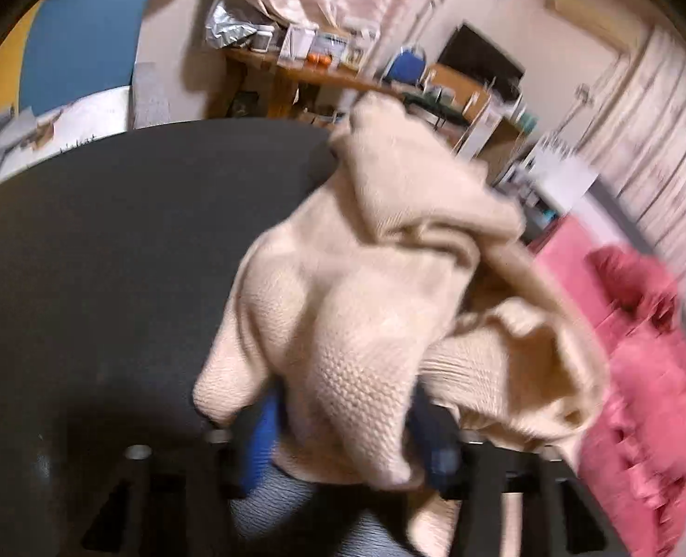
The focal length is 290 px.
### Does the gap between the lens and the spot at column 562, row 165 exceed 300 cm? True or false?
False

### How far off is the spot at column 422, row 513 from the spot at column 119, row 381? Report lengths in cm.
Roughly 15.9 cm.

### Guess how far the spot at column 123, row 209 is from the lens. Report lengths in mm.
I'd say 202 mm.

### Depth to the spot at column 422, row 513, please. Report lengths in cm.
Looks like 9.0 cm.

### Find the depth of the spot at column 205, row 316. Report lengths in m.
It's about 0.150 m away.

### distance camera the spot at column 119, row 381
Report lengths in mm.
The depth is 106 mm.

